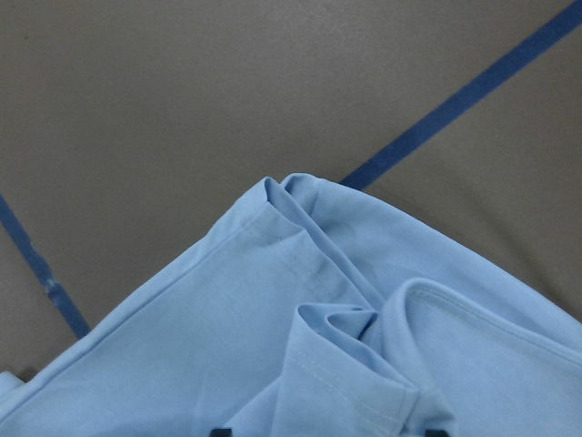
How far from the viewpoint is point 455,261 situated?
19.9cm

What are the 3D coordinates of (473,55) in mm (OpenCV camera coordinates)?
(86, -76, 199)

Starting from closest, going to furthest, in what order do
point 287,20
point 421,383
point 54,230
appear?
point 421,383 < point 287,20 < point 54,230

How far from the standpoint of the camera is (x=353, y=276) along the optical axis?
0.205m

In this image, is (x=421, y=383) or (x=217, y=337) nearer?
(x=421, y=383)

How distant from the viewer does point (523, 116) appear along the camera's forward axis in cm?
19.5

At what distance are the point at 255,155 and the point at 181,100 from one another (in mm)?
52

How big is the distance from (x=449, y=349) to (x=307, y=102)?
0.450 ft

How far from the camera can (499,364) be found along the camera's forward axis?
192 mm

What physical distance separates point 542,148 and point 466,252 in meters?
0.059

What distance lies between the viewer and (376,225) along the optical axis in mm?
205

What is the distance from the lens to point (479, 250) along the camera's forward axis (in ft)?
0.651

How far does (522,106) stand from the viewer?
19.5cm

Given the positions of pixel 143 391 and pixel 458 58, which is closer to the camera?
pixel 458 58

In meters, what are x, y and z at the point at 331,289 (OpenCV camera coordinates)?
(0.019, 0.035, 0.205)

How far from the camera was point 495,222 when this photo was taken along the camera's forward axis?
197 mm

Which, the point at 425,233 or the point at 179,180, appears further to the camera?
the point at 179,180

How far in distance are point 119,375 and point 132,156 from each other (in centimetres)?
11.8

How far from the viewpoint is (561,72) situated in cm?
19.2

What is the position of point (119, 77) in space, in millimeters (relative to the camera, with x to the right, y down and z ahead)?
(-96, -78, 235)

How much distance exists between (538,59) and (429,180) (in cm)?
7.4

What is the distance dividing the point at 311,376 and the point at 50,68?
224 millimetres

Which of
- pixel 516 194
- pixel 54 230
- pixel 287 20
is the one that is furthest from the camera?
pixel 54 230
